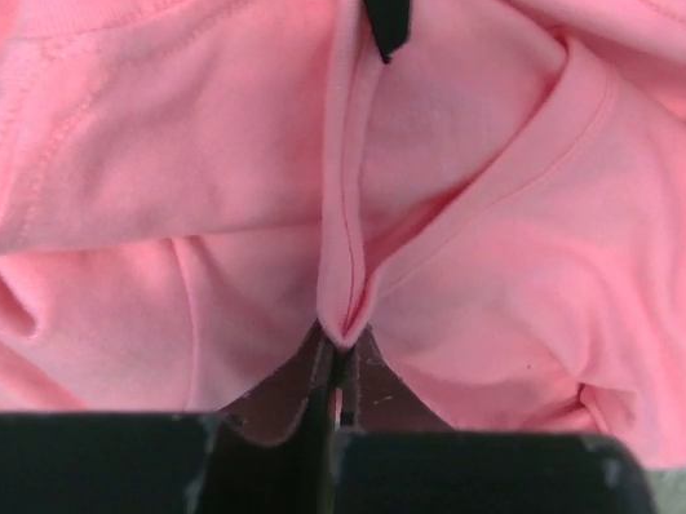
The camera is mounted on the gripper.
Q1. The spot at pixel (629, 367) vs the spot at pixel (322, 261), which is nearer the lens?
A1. spot at pixel (322, 261)

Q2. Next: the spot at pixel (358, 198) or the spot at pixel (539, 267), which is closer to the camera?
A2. spot at pixel (358, 198)

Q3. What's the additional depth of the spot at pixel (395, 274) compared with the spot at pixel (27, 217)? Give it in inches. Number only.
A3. 2.0

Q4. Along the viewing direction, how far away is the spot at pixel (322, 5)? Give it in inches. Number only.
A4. 4.7

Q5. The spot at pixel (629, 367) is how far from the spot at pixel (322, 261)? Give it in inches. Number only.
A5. 5.3

